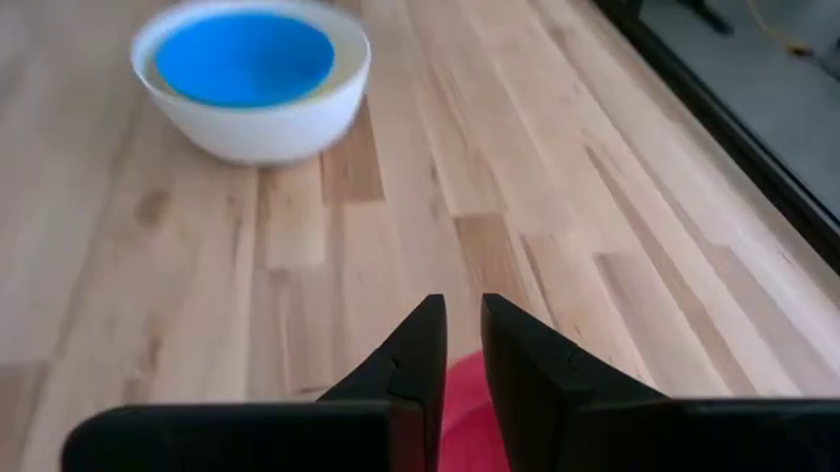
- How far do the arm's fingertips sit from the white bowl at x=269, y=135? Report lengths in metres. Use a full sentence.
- The distance separating the white bowl at x=269, y=135 from the fingertips is 0.214m.
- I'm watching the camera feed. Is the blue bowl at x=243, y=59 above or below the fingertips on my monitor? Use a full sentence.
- The blue bowl at x=243, y=59 appears above the fingertips in the camera image.
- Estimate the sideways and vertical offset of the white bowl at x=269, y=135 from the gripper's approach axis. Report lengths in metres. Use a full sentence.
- Aligning the claw with the white bowl at x=269, y=135 in the end effector's frame takes 0.111m to the left and 0.021m up.
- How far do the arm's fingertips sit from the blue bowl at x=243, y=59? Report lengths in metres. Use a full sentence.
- The distance separating the blue bowl at x=243, y=59 from the fingertips is 0.322m.
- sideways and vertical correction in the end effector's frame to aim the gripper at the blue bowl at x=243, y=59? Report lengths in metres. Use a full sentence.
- The sideways and vertical offset from the gripper's axis to the blue bowl at x=243, y=59 is 0.157m to the left and 0.071m up.
